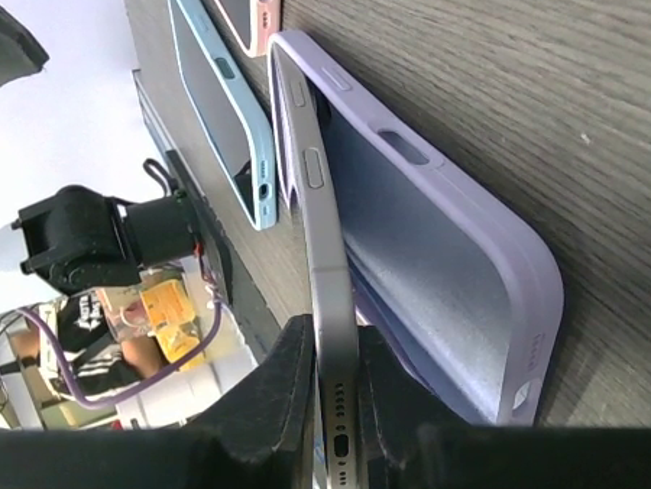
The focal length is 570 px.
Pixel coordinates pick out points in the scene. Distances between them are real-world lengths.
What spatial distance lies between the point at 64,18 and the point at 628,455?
794 mm

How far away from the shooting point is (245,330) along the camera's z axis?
1.674ft

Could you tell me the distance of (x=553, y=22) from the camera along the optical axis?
0.10 meters

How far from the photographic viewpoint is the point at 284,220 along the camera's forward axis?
30.1cm

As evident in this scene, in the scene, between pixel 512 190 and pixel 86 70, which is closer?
pixel 512 190

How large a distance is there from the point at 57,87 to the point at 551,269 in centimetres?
76.8

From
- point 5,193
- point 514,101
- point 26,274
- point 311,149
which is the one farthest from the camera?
point 5,193

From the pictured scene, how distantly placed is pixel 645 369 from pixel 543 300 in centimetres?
2.2

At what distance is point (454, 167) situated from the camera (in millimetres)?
128

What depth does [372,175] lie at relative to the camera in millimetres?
166

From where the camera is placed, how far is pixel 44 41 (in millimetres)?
702

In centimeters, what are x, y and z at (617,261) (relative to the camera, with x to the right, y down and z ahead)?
(5.3, 0.3, 10.1)

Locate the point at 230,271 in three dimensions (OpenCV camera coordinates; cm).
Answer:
(-8.2, 2.4, 49.5)

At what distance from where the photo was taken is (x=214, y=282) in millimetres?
565

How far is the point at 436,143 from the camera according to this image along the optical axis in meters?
0.15

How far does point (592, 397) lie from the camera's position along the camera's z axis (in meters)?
0.12

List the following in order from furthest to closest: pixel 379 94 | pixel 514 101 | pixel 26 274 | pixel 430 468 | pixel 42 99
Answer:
pixel 42 99, pixel 26 274, pixel 379 94, pixel 514 101, pixel 430 468

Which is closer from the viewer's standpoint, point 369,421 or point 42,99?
point 369,421

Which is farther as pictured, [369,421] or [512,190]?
[512,190]

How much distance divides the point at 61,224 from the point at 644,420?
19.12 inches

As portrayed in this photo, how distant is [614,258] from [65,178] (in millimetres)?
834

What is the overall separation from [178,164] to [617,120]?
53.8cm

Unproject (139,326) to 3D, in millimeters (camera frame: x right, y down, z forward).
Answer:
(-340, 150, 1046)
